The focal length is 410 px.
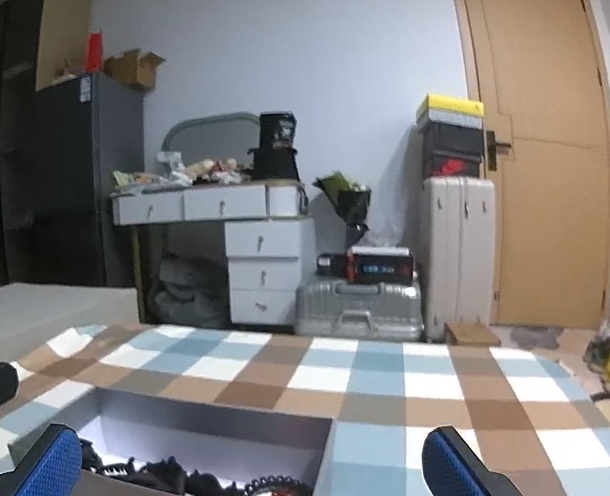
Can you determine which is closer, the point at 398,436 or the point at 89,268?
the point at 398,436

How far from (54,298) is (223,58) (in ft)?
6.466

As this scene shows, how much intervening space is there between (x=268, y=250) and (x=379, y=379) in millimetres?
1384

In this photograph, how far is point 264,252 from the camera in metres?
1.803

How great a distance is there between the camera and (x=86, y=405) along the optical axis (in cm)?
25.2

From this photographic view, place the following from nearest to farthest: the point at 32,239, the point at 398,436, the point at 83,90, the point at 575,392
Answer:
1. the point at 398,436
2. the point at 575,392
3. the point at 83,90
4. the point at 32,239

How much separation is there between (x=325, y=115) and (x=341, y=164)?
11.22 inches

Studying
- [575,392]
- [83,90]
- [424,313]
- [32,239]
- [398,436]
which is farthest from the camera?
[32,239]

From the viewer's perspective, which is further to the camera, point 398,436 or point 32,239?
point 32,239

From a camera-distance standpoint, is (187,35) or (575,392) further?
(187,35)

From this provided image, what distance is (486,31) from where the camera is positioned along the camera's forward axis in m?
1.921

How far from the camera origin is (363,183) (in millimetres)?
2143

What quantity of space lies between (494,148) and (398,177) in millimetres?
563

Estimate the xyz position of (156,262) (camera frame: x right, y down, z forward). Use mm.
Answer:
(-846, 70, 2240)

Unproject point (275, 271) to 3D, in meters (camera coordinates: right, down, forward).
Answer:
(-0.130, 0.104, 1.805)

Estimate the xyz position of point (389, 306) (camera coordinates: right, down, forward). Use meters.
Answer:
(0.308, 0.205, 1.461)

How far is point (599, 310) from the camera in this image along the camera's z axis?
6.367 feet

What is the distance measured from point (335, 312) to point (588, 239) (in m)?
1.596

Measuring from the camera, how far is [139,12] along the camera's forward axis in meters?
2.266

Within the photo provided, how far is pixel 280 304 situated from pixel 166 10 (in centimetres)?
201.1

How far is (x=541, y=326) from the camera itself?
2.029 metres

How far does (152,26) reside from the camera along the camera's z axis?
7.422ft

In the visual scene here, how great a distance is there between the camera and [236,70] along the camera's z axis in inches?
86.57
